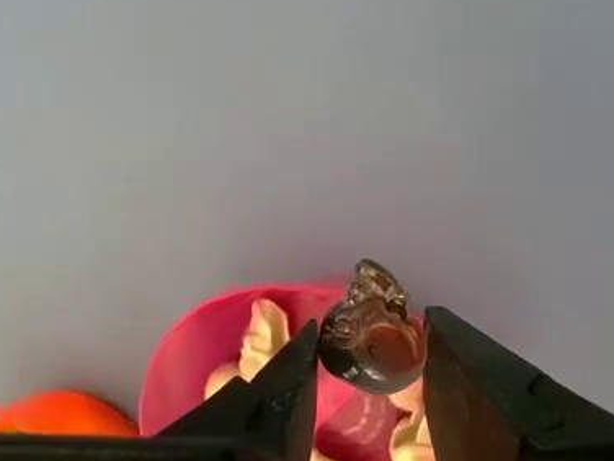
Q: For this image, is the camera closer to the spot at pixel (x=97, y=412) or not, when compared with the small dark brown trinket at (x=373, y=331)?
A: No
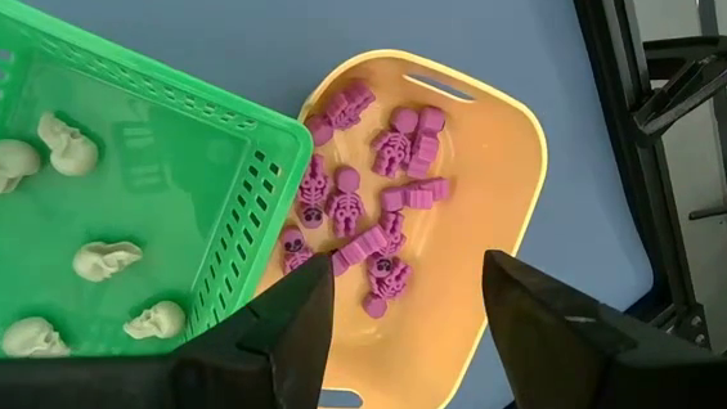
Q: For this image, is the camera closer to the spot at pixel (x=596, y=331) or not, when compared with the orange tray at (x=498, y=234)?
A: Yes
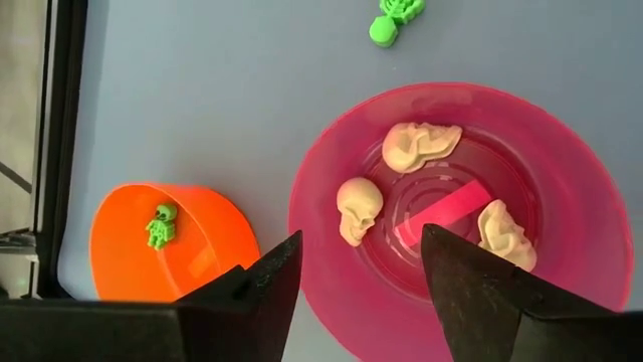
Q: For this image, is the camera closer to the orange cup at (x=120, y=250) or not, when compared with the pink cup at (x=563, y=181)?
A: No
